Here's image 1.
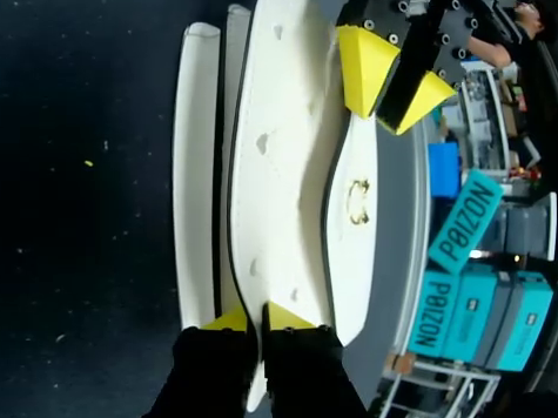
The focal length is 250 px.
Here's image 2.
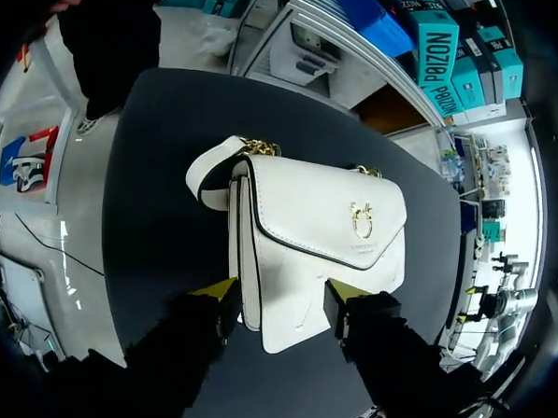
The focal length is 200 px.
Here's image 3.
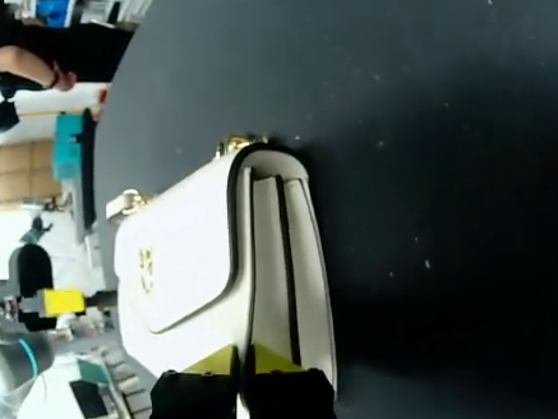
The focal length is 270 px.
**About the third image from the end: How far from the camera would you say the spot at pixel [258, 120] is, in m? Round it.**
Approx. 0.09 m

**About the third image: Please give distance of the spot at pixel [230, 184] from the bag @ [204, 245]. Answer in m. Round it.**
Approx. 0.03 m

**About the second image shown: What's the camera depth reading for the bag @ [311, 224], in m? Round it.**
Approx. 0.13 m

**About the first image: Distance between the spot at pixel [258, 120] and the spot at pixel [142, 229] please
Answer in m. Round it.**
Approx. 0.07 m

